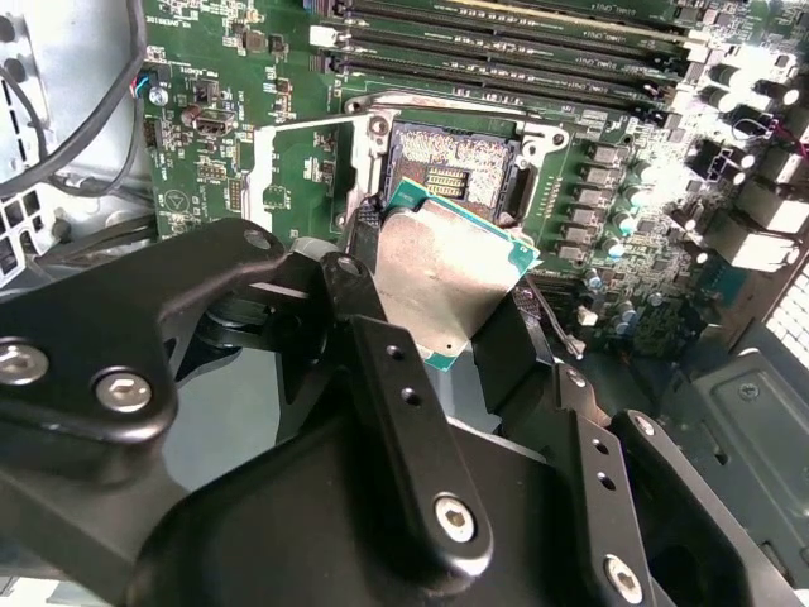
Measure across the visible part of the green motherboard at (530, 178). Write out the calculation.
Actual size: about 30.1 cm
Endpoints: (153, 178), (798, 178)
Size in pixels = 798 - 153 = 645 px
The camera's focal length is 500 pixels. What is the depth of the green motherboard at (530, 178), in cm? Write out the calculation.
Depth = focal length * actual size / size in pixels = 500 * 30.1 / 645 = 23.3 cm
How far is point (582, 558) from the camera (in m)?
0.070
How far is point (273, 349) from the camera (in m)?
0.113
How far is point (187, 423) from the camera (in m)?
0.215
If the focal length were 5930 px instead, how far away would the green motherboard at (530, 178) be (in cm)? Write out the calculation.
Depth = focal length * actual size / size in pixels = 5930 * 30.1 / 645 = 276.7 cm
